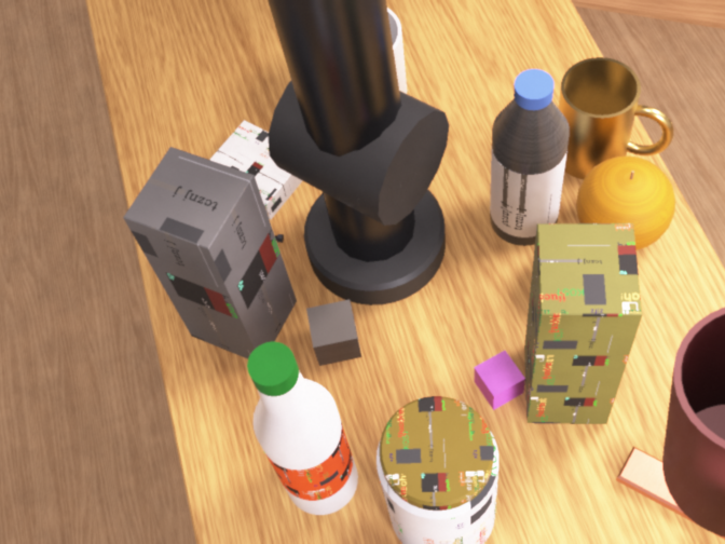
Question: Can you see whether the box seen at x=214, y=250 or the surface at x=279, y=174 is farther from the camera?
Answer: The surface at x=279, y=174.

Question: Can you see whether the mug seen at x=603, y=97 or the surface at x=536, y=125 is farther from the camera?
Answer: The mug seen at x=603, y=97.

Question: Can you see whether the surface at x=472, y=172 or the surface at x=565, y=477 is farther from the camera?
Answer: The surface at x=472, y=172.

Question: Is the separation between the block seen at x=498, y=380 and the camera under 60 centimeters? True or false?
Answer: False.

